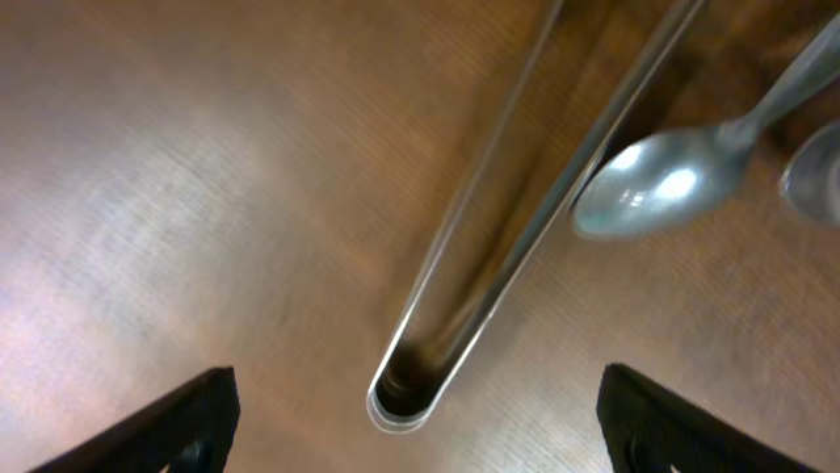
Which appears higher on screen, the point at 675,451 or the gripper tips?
the gripper tips
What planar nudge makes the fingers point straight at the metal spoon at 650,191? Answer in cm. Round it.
right by 6 centimeters and up by 3 centimeters
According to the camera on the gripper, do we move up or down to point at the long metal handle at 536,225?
up
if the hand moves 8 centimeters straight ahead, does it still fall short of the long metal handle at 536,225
no
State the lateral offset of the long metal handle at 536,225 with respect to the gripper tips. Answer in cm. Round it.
right by 4 centimeters
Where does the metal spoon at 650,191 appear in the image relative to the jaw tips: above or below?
above
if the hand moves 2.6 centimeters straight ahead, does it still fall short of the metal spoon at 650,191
yes
